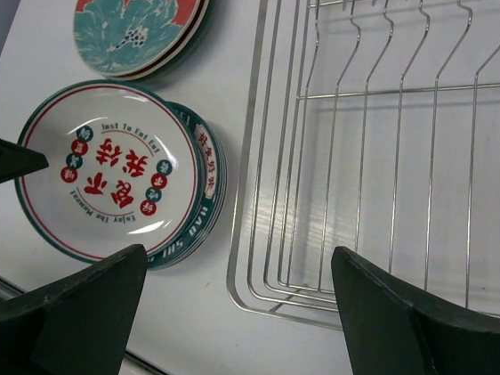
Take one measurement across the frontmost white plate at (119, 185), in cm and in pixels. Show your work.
Real size ≈ 19.2 cm
Edge pixels: (17, 181), (199, 157)
Size in the image = √((199 - 17)² + (181 - 157)²) = 184 px
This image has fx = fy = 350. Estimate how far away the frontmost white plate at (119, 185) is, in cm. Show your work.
Distance from the camera = focal length · real size / size in the image = 350 · 19.2 / 184 = 36.5 cm
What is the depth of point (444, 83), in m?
0.331
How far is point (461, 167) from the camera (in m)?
0.312
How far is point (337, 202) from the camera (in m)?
0.351
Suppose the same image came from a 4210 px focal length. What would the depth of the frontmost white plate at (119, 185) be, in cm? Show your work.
Distance from the camera = focal length · real size / size in the image = 4210 · 19.2 / 184 = 439.3 cm
